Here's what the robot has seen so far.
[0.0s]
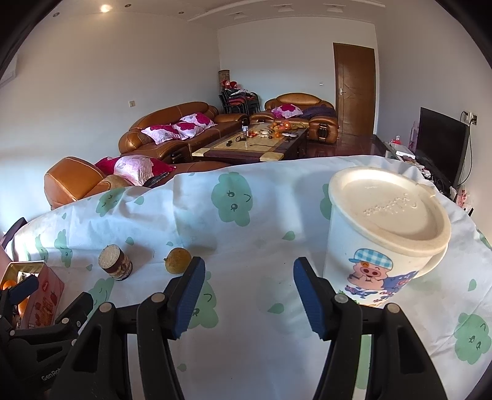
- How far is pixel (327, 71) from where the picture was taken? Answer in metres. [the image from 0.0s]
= 2.84
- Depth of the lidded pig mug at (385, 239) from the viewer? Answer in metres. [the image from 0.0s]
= 0.07
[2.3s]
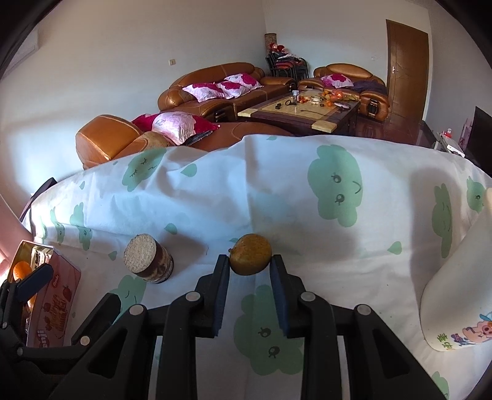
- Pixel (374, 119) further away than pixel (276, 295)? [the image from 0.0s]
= Yes.
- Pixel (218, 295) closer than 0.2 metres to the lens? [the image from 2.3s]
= Yes.
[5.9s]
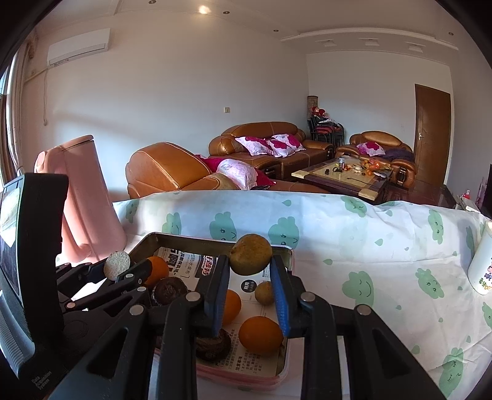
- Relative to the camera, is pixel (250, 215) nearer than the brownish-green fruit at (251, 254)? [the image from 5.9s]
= No.
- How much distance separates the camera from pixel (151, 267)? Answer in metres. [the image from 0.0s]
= 0.19
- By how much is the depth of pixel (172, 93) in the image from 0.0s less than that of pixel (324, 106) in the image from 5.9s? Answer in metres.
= 1.05
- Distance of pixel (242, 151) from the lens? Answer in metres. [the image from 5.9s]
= 2.42
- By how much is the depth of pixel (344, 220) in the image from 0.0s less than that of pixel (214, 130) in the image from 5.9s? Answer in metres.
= 2.46
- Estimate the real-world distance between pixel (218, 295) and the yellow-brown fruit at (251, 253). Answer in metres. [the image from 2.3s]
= 0.03
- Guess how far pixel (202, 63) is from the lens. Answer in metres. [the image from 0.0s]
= 2.99
